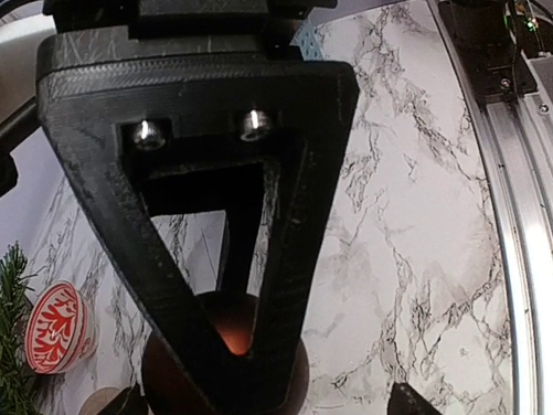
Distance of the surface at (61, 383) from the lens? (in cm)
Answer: Approximately 38.5cm.
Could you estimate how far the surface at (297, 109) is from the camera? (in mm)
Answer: Approximately 74mm.
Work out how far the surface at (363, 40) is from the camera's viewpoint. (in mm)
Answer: Approximately 452mm.
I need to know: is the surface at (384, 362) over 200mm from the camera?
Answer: Yes.
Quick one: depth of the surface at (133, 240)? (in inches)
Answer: Approximately 2.6in.
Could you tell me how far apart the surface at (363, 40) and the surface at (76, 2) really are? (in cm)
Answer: Approximately 46.1cm.
